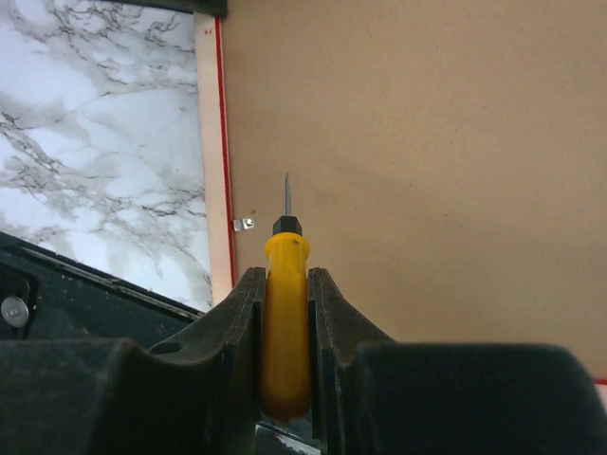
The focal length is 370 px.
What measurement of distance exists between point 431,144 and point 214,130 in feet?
0.500

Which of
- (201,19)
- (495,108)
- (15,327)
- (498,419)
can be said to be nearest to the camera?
(498,419)

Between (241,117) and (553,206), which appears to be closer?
(553,206)

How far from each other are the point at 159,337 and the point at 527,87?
1.073ft

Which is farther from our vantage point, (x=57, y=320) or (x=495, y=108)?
(x=57, y=320)

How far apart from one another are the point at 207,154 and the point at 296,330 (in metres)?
0.202

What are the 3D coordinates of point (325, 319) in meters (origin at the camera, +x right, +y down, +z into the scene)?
(0.005, 0.022, 0.091)

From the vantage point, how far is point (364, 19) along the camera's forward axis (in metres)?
0.233

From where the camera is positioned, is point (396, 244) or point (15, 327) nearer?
point (396, 244)

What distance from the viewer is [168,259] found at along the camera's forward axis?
0.300 metres

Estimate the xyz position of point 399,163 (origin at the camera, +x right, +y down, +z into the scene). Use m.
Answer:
(0.061, -0.043, 0.244)

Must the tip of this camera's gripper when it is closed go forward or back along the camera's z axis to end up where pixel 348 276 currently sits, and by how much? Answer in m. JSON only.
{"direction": "forward", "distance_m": 0.120}

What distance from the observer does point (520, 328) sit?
249 mm

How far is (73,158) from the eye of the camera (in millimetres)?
305

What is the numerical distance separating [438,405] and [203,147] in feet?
0.898

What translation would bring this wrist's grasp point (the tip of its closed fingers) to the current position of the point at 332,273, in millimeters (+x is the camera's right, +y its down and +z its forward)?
(25, 12, 122)

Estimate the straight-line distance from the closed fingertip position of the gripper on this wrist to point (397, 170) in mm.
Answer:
131

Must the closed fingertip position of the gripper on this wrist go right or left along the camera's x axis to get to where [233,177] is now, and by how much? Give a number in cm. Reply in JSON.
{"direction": "left", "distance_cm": 4.7}

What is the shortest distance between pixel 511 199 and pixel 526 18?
0.107m

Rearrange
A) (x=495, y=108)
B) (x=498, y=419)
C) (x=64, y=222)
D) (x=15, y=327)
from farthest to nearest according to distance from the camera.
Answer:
1. (x=15, y=327)
2. (x=64, y=222)
3. (x=495, y=108)
4. (x=498, y=419)

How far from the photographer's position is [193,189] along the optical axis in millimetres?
286

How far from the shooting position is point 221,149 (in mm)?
274

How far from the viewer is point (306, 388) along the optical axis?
0.096 meters

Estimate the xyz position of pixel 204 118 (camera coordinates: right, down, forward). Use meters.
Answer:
(-0.075, -0.082, 0.274)

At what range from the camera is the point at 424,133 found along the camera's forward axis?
23.7 centimetres

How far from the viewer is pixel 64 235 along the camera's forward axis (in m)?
0.318

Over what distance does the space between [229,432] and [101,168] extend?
293mm
